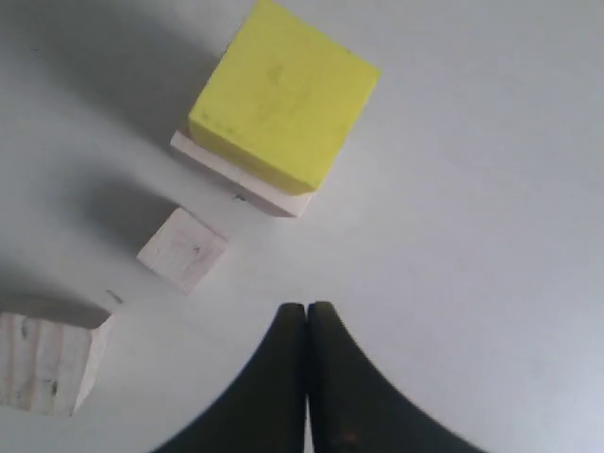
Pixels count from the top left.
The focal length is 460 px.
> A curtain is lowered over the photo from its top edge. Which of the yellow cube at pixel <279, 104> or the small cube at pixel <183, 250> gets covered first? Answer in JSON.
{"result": "the yellow cube"}
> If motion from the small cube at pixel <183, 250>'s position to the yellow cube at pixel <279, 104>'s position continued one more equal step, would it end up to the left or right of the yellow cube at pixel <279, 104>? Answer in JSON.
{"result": "right"}
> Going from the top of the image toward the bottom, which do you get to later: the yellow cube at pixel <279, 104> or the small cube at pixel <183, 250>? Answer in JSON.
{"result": "the small cube"}
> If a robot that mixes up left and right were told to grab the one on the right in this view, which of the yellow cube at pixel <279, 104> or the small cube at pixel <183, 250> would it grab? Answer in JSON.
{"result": "the small cube"}
